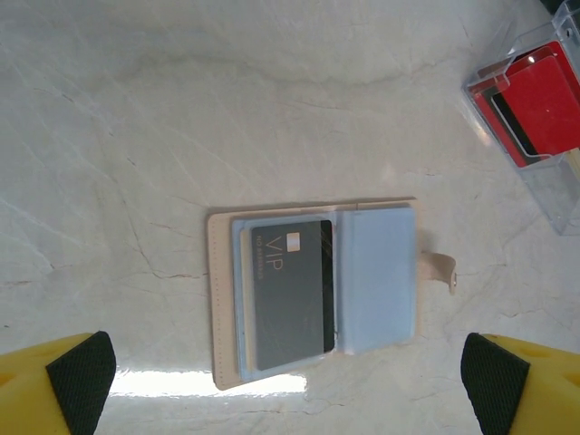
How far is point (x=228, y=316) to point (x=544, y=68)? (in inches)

Approx. 10.7 in

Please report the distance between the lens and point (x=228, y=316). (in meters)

Approx. 0.206 m

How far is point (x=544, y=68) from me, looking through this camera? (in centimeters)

Approx. 24.6 cm

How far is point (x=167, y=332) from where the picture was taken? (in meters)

Approx. 0.195 m

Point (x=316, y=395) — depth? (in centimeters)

Approx. 24.1 cm

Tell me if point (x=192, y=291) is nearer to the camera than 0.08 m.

No

